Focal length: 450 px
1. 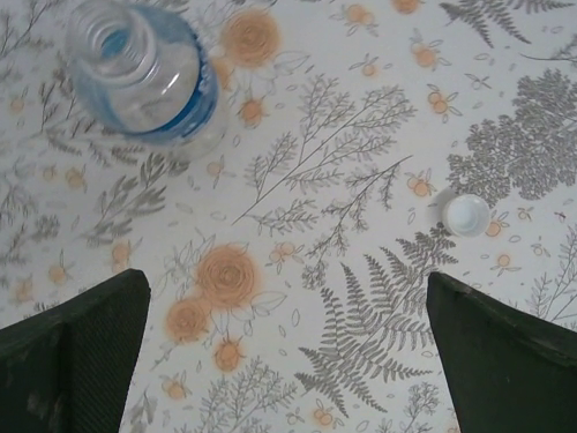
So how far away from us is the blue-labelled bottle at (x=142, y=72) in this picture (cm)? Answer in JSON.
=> {"answer_cm": 18.6}
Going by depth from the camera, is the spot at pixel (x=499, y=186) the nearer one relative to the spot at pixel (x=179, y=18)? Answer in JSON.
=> {"answer": false}
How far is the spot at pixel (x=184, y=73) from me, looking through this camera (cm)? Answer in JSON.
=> {"answer_cm": 20.4}
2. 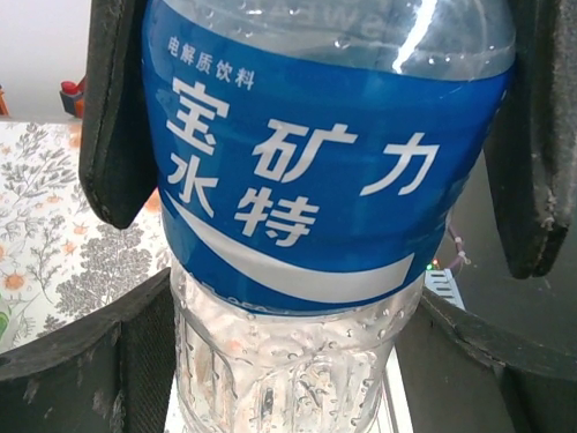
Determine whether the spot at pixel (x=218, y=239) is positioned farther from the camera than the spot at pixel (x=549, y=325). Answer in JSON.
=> {"answer": false}
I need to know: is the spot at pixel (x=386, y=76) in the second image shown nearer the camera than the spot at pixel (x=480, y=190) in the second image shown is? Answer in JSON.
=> {"answer": true}
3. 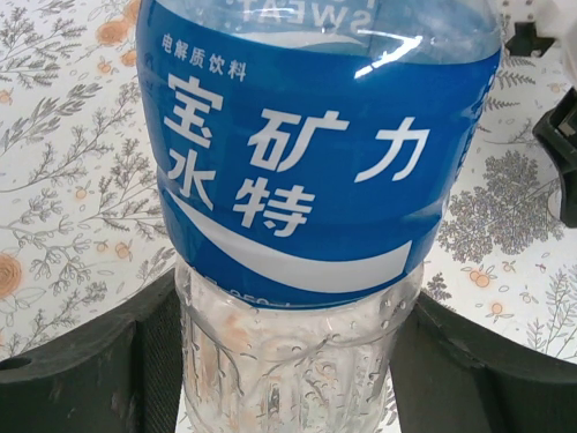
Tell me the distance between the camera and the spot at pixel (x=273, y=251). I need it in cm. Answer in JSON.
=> {"answer_cm": 7.6}
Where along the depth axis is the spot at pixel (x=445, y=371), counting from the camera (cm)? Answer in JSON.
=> {"answer_cm": 8.4}
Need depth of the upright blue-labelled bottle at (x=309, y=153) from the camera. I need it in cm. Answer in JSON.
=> {"answer_cm": 6.5}
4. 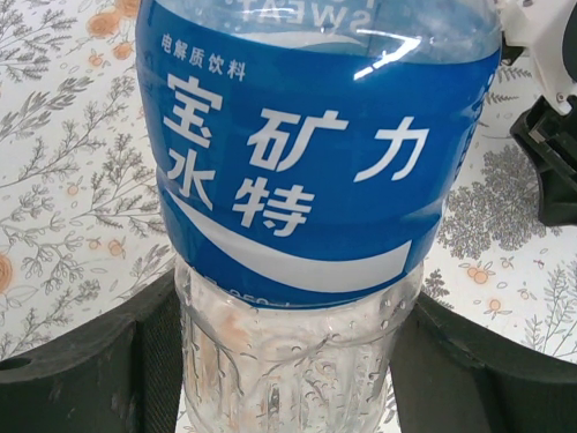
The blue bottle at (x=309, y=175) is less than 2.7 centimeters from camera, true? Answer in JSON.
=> {"answer": false}
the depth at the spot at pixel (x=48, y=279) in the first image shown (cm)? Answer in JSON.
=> {"answer_cm": 31.9}
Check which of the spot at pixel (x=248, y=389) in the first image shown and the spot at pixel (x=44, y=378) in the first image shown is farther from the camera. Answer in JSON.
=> {"answer": "spot at pixel (x=248, y=389) in the first image shown"}
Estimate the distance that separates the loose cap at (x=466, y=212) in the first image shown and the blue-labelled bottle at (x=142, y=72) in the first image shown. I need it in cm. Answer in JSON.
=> {"answer_cm": 23.4}
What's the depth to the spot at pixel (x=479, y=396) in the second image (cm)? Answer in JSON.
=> {"answer_cm": 6.9}
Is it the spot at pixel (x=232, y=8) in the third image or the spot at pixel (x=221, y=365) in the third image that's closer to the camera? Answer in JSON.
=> {"answer": "spot at pixel (x=232, y=8) in the third image"}
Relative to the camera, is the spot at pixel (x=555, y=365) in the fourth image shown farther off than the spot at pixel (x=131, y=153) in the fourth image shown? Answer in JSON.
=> {"answer": false}
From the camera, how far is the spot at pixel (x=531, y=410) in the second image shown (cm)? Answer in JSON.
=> {"answer_cm": 5.4}
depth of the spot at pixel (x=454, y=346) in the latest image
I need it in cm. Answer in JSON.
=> {"answer_cm": 8.4}
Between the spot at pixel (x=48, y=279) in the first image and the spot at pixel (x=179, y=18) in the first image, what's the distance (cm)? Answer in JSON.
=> {"answer_cm": 21.5}
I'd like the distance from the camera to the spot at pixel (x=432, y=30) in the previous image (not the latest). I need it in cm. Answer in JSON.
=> {"answer_cm": 6.8}
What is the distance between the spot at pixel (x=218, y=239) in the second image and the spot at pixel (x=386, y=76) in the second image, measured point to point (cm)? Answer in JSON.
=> {"answer_cm": 3.7}
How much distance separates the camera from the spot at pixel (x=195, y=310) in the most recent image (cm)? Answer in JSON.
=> {"answer_cm": 9.9}
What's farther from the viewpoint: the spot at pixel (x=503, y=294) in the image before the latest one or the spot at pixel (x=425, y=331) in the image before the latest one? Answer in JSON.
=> {"answer": "spot at pixel (x=503, y=294) in the image before the latest one"}
